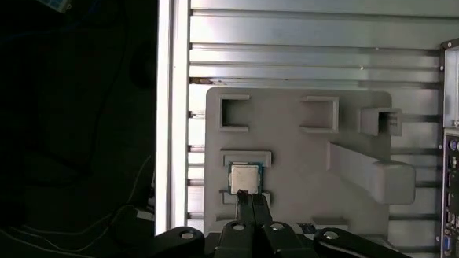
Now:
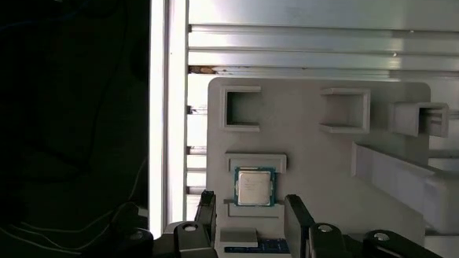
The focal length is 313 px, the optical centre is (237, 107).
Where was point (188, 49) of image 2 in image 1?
[189, 63]
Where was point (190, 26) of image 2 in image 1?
[191, 44]
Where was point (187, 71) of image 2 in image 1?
[188, 82]
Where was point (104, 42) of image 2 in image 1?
[105, 51]
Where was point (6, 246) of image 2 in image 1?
[8, 249]
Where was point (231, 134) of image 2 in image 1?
[225, 135]
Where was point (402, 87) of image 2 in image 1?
[368, 95]
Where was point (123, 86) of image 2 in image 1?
[123, 93]
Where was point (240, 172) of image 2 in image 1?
[233, 166]
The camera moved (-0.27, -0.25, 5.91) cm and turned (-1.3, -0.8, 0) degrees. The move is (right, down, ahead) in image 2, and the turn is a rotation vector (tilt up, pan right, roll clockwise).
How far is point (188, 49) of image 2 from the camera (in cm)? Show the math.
Match in image 1: (189, 63)
Lens distortion: small
Without the rotation = (189, 63) rotated by (1.3, 0.8, 0) degrees = (193, 56)
Shift in y = 56 - 49 = 7 px, too small to triangulate
Depth by eye: about 30.9 cm
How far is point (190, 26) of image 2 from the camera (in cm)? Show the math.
Match in image 1: (191, 44)
Lens distortion: small
Without the rotation = (191, 44) rotated by (1.3, 0.8, 0) degrees = (195, 37)
Shift in y = 37 - 26 = 11 px
Pixels from centre = 37 - 107 = -70 px
Depth = (focal length * move down - pixels from centre * move ahead) / shift = (313 * (-0.25) - (-70) * 5.91) / 11 = (-78.25 - (-413.7)) / 11 = 335.45 / 11 = 30.5 cm
